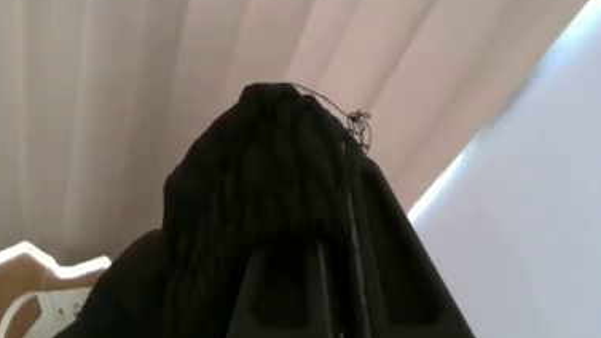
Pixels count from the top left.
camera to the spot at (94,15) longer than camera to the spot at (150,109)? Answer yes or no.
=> no
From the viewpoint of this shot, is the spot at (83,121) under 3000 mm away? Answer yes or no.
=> yes
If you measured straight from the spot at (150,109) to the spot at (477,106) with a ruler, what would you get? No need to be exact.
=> 655 mm
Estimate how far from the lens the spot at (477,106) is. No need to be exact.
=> 1056 mm
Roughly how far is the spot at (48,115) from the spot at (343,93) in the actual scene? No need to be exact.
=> 595 mm
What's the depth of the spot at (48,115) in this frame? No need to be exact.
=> 1030 mm
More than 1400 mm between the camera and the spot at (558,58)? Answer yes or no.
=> no
